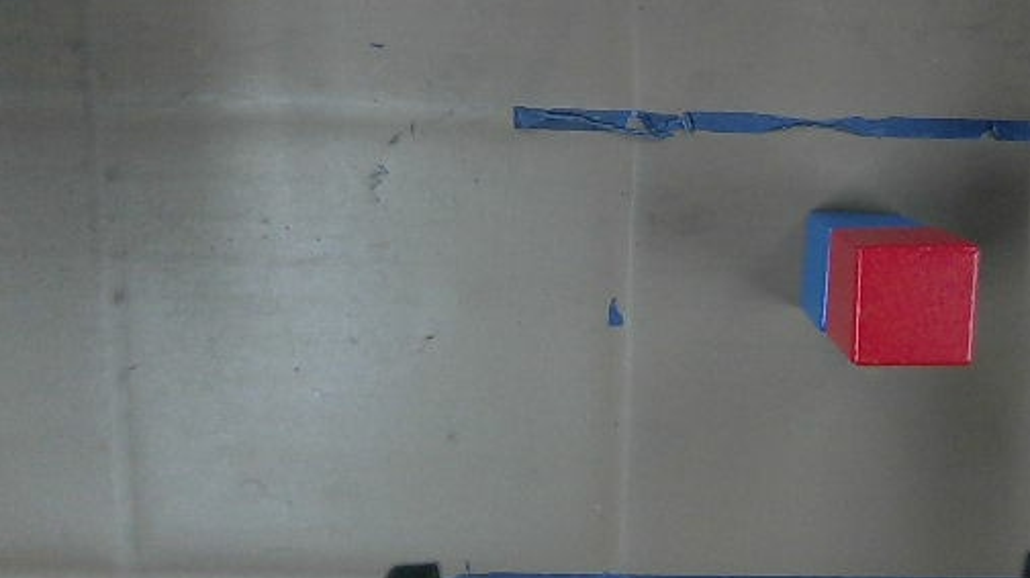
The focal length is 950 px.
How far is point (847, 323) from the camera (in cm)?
38.5
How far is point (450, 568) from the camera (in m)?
0.489
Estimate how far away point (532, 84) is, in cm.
45.0
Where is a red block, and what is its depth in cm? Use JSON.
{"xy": [904, 284], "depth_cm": 37.1}
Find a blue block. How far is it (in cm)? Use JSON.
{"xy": [822, 223], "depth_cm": 43.5}
